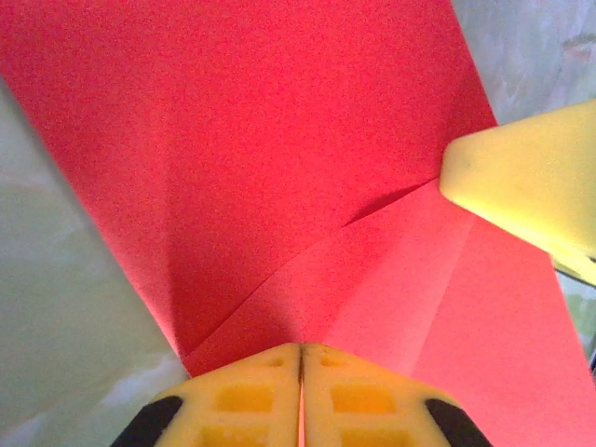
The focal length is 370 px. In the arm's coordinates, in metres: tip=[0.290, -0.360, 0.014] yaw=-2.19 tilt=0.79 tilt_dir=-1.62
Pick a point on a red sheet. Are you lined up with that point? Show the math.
Red sheet: pixel (247, 148)
Spot straight below the gripper: (302, 337)
Error right in the picture ≈ -0.018 m
Error up in the picture ≈ 0.047 m
Picture right, in the arm's axes = (cos(yaw), sin(yaw)) = (cos(-2.19), sin(-2.19)) = (-0.580, -0.814)
Picture up, in the arm's axes = (-sin(yaw), cos(yaw)) = (0.814, -0.580)
Move = error right · picture right + error up · picture up = -0.018 · (-0.580, -0.814) + 0.047 · (0.814, -0.580) = (0.049, -0.013) m
New position = tip + move = (0.290, -0.360) + (0.049, -0.013) = (0.339, -0.373) m
Distance to move = √(0.049² + (-0.013)²) = 0.051 m
Lined up (within 0.02 m)? 0.051 ≥ 0.02, so no
